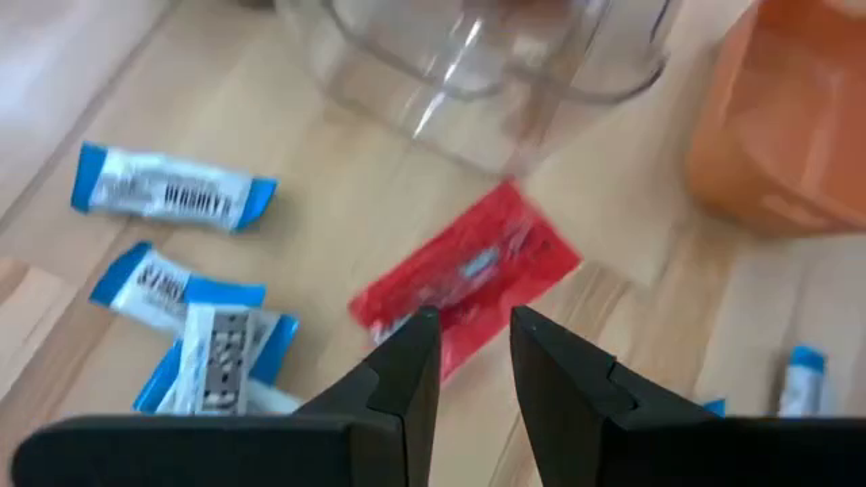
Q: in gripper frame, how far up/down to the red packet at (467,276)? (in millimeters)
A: Down: 37 mm.
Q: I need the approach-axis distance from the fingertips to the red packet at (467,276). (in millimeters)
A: 114 mm.
